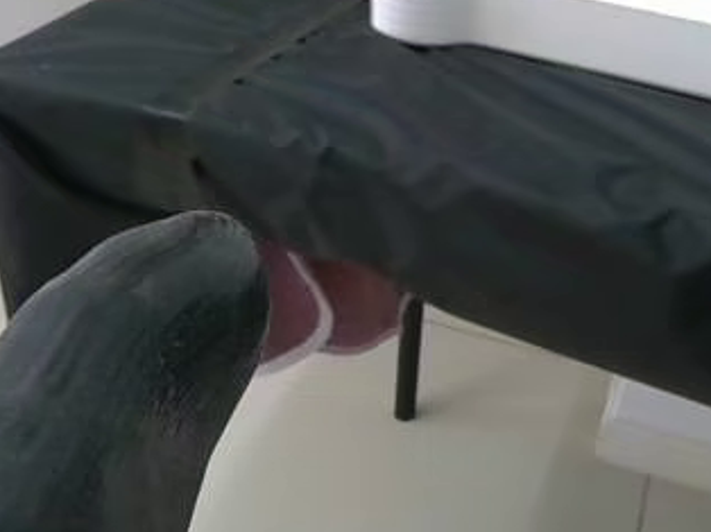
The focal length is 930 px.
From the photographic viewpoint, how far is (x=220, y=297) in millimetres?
89

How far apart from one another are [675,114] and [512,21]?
96 millimetres

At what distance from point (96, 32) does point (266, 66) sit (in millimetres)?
84

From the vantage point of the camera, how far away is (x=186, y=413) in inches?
3.25

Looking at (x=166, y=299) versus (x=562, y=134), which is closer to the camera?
(x=166, y=299)

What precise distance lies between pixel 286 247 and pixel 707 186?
0.581 ft

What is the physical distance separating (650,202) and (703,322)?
0.05 metres

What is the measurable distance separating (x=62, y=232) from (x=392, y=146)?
166mm

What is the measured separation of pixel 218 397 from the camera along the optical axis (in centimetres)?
9.1

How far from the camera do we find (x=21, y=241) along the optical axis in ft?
1.44

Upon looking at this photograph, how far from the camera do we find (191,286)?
85 mm

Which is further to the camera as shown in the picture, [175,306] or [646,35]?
[646,35]

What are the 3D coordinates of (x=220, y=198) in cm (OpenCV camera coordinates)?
(-5.5, -2.8, 39.1)

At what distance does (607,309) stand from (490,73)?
140mm

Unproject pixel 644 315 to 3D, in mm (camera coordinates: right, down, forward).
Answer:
(108, 19, 337)

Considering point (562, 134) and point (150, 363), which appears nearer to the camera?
point (150, 363)

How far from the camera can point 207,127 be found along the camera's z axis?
15.00 inches

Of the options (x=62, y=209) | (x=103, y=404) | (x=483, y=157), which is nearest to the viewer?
(x=103, y=404)

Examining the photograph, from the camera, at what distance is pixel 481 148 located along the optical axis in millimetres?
357

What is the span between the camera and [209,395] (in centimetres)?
8.8

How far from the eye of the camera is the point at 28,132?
1.343ft

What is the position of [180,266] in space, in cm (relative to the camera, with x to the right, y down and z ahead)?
(-1.6, 0.0, 8.5)

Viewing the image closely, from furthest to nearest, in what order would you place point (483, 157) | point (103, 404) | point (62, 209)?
point (62, 209)
point (483, 157)
point (103, 404)
